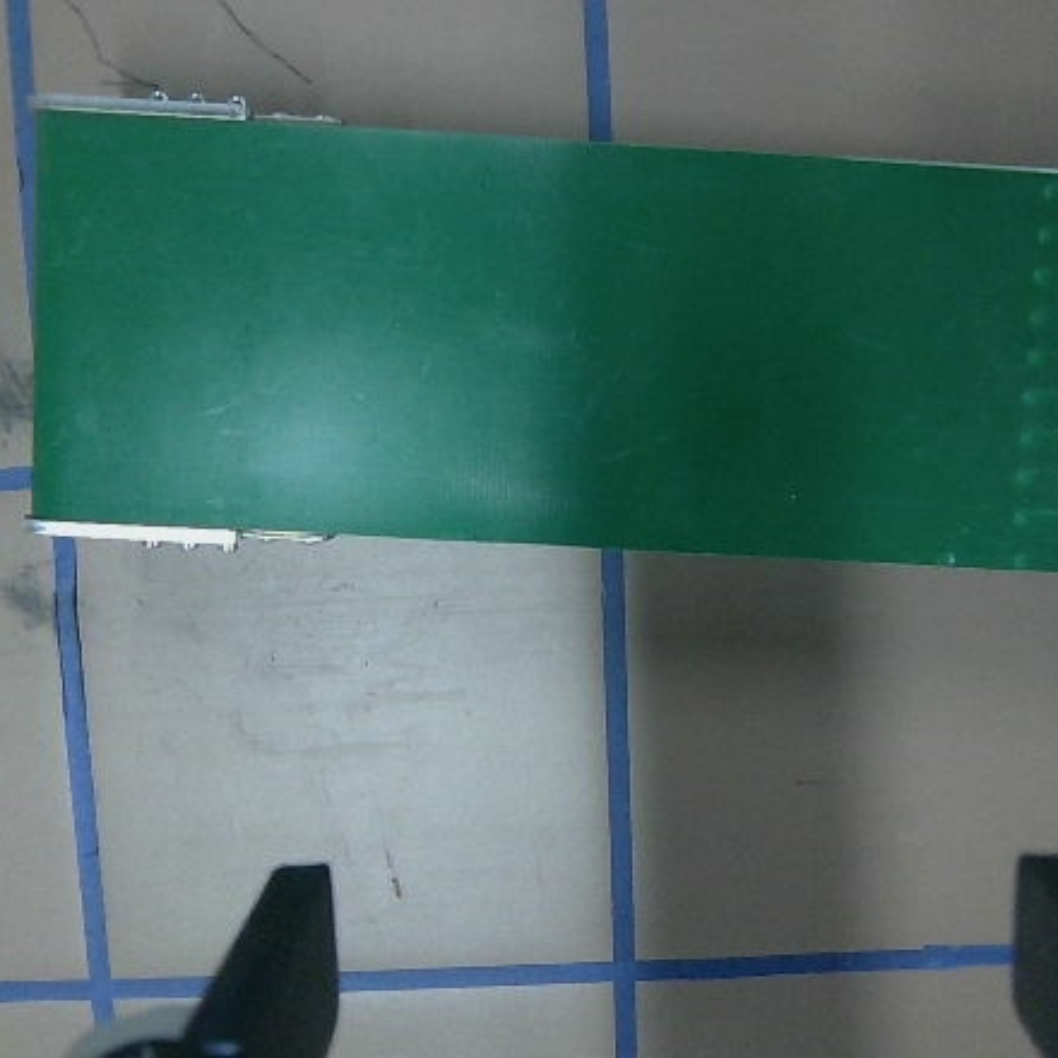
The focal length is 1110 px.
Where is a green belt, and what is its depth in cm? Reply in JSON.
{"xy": [313, 325], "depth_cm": 41.3}
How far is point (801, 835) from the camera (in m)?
0.510
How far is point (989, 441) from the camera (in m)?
0.419
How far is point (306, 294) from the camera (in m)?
0.412
